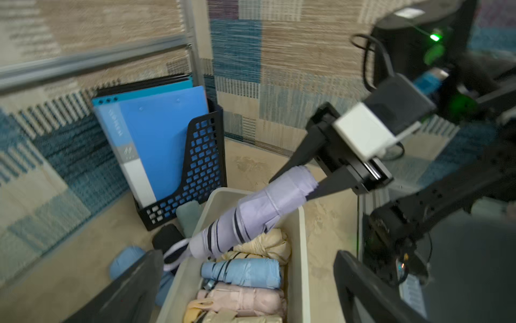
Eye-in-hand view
Q1. What's the camera depth reading for the black lattice file holder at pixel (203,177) (cm)?
A1. Close to 52.2 cm.

Q2. From the wrist camera, does the black lattice file holder show up left or right of the gripper?
A2. Left, I think.

